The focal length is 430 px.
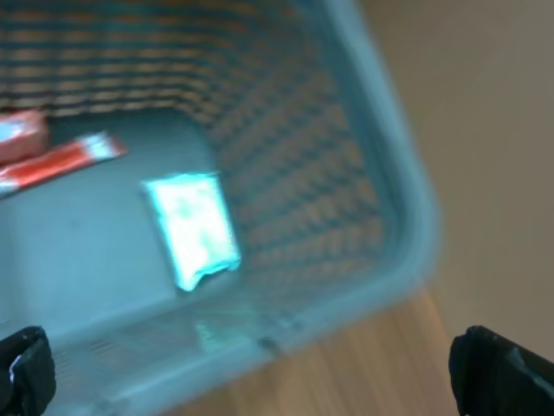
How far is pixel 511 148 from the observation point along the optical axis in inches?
21.92

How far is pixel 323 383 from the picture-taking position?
22.13 inches

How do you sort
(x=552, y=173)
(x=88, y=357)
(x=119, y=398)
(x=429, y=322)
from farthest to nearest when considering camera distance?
(x=429, y=322)
(x=552, y=173)
(x=88, y=357)
(x=119, y=398)

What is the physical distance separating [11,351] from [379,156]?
0.29 m

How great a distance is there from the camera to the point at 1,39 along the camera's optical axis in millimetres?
320

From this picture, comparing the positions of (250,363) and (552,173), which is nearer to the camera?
(250,363)

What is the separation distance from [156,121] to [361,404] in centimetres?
45.9

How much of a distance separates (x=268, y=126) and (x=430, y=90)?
32.2cm

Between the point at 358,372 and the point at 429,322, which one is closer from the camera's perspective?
the point at 358,372

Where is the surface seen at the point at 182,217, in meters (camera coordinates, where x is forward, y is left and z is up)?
(0.463, 0.105, -0.011)

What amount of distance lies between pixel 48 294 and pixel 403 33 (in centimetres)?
59.5

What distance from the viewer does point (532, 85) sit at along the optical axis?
1.708 ft

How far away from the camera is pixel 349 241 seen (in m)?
0.37

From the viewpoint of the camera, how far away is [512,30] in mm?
525

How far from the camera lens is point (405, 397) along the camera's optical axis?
0.62 m

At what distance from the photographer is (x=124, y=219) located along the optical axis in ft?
1.49

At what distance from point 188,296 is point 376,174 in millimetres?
247

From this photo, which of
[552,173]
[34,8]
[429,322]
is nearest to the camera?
[34,8]

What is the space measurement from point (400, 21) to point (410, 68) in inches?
2.89

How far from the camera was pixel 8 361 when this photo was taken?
7.8 cm

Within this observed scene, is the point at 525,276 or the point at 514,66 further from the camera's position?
the point at 525,276

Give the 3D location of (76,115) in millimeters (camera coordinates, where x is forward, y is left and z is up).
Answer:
(452, 220, 101)

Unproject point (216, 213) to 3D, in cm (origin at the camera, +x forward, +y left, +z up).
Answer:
(48.5, 7.0, -0.7)
